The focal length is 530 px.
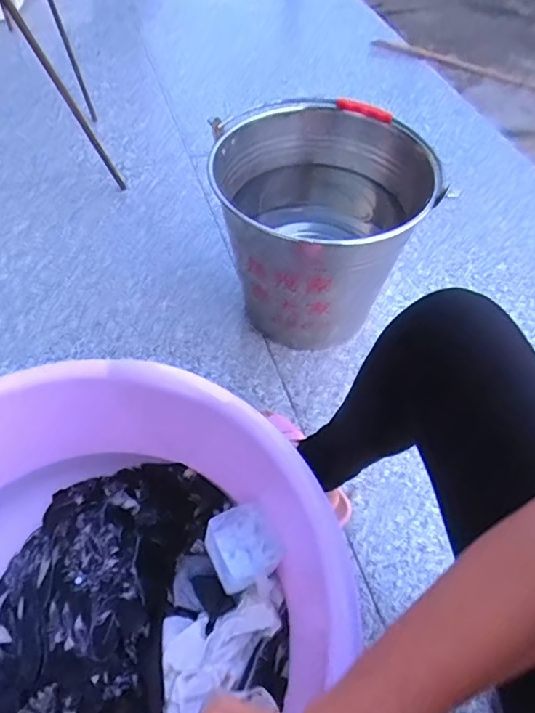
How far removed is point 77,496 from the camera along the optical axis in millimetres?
684

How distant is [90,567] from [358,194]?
0.697m

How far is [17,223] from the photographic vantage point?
1058mm

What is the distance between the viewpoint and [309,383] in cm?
87.7

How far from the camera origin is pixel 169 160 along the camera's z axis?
46.35 inches

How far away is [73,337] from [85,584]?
0.433 meters

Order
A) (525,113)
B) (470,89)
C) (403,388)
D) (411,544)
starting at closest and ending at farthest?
(403,388) → (411,544) → (525,113) → (470,89)

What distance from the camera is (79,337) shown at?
2.984 feet

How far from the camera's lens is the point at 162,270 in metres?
0.999

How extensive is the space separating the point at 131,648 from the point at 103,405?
0.278 m

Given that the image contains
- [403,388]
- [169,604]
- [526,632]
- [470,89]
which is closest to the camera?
[526,632]

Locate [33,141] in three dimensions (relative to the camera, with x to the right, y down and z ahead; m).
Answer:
(-0.537, -0.495, 1.207)

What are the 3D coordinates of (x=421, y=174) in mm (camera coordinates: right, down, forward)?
(233, -275, 792)

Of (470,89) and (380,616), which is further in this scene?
(470,89)

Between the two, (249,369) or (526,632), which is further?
(249,369)

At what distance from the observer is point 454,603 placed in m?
0.311

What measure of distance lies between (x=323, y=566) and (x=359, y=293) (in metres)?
0.408

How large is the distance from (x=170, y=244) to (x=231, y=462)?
21.45 inches

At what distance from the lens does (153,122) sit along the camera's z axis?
1.272 m

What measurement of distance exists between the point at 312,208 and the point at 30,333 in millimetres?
531

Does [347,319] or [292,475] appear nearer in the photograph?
[292,475]

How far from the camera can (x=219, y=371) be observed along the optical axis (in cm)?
88.4

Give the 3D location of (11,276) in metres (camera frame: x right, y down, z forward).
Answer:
(-0.477, -0.150, 0.979)
